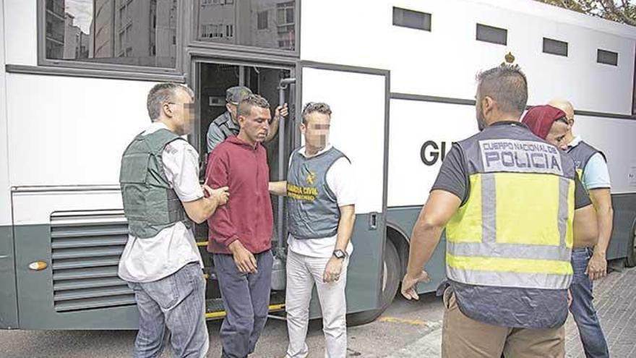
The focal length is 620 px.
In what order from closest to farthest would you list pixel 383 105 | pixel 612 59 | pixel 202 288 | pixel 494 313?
pixel 494 313, pixel 202 288, pixel 383 105, pixel 612 59

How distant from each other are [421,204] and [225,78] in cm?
220

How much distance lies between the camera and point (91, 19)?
162 inches

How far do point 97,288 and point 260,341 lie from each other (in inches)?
64.8

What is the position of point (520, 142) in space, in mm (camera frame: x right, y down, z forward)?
(841, -150, 2566)

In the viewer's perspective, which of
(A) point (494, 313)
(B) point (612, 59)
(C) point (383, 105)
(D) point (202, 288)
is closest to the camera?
(A) point (494, 313)

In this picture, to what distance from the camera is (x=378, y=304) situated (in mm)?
5352

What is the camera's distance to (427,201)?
102 inches

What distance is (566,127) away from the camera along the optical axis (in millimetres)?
3902

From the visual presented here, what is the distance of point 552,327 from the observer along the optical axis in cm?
257

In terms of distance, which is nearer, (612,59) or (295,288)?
(295,288)

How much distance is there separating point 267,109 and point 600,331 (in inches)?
104

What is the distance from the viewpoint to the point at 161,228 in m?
3.27

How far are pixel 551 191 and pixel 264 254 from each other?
85.2 inches

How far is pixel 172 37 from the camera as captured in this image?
433 centimetres

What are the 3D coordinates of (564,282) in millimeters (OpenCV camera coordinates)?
(1045, 438, 2609)

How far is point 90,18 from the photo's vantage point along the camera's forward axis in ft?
13.5

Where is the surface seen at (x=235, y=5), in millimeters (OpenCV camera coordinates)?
(-610, -1290, 4582)

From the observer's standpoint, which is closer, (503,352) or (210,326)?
(503,352)

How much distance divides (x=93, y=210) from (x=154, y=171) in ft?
3.62

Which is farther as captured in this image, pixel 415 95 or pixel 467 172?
pixel 415 95

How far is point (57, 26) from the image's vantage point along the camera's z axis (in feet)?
13.1

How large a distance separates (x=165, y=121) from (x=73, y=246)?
1292mm
